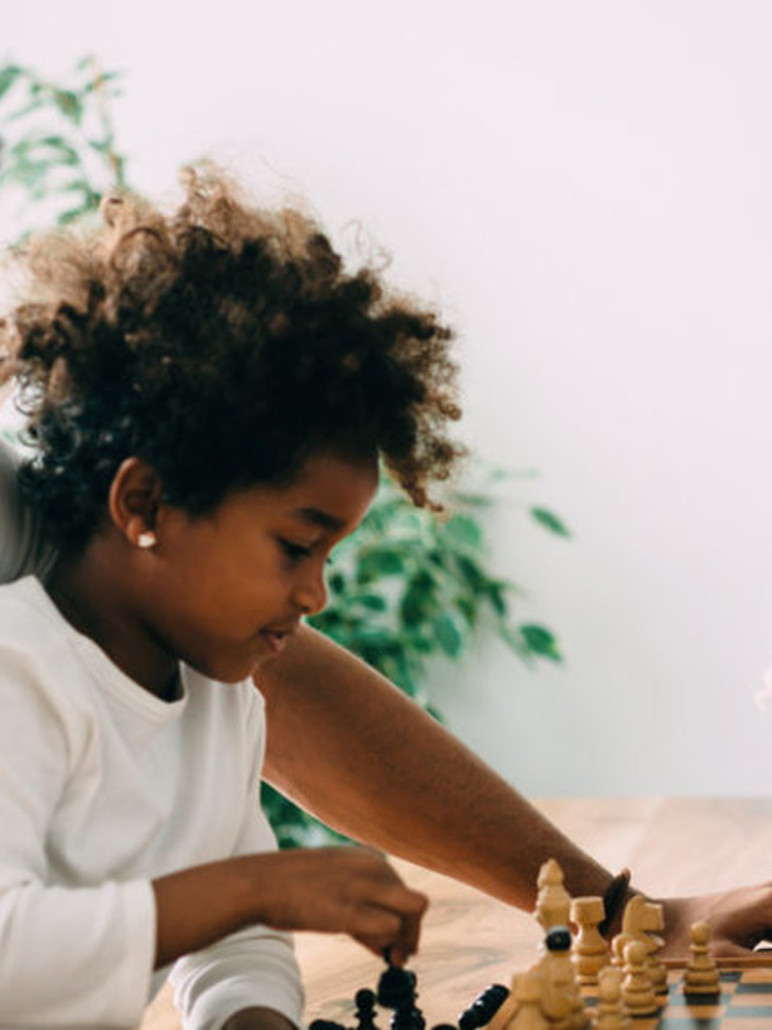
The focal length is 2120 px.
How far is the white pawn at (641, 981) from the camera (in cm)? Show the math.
Opposite edges: (638, 934), (647, 1017)
Physical size ≈ 5.8 cm
Size in pixels = sqrt((647 - 638)^2 + (1017 - 934)^2) = 83 px
Distance = focal length * physical size / size in pixels = 2120 * 5.8 / 83 = 148.1 cm
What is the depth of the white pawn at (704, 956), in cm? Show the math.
Opposite edges: (700, 922), (700, 998)
Physical size ≈ 5.6 cm
Size in pixels = 998 - 922 = 76 px
Distance = focal length * physical size / size in pixels = 2120 * 5.6 / 76 = 156.2 cm
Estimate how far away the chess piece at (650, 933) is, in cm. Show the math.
Opposite edges: (654, 901), (660, 997)
Physical size ≈ 7.0 cm
Size in pixels = sqrt((660 - 654)^2 + (997 - 901)^2) = 96 px
Distance = focal length * physical size / size in pixels = 2120 * 7.0 / 96 = 154.6 cm
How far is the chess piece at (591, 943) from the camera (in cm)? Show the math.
Opposite edges: (585, 896), (591, 989)
Physical size ≈ 6.7 cm
Size in pixels = sqrt((591 - 585)^2 + (989 - 896)^2) = 93 px
Distance = focal length * physical size / size in pixels = 2120 * 6.7 / 93 = 152.7 cm
